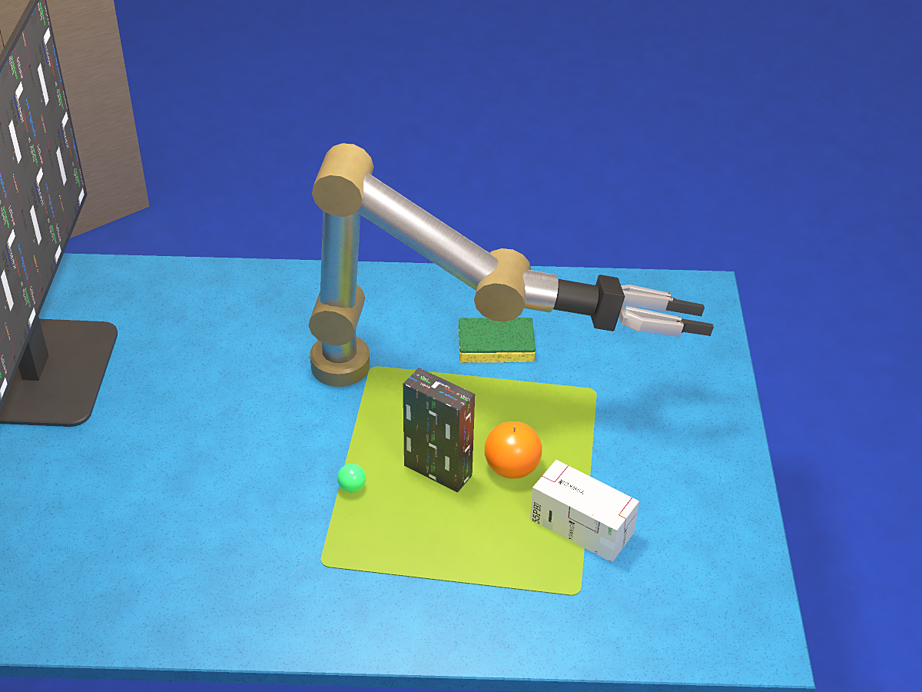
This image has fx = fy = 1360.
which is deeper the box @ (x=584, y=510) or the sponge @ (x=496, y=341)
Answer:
The sponge
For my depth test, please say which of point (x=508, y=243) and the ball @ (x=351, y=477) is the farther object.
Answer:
Point (x=508, y=243)
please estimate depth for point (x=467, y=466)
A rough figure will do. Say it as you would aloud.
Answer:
One hundred eighty-eight centimetres
